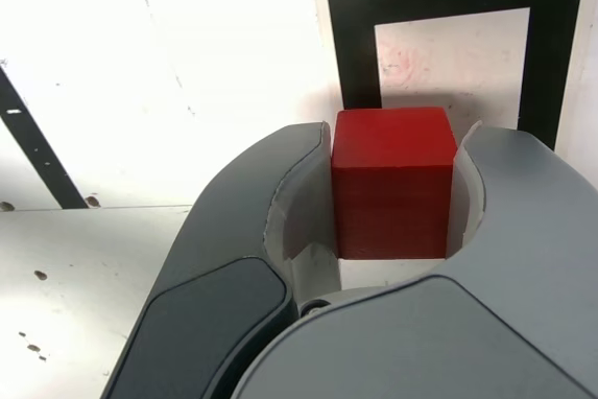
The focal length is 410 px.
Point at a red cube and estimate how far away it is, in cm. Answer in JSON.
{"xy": [392, 154], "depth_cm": 12.3}
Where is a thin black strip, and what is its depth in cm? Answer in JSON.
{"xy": [15, 114], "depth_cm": 22.0}
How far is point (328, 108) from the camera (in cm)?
19.5
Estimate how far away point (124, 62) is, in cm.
19.4
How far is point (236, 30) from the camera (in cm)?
17.9
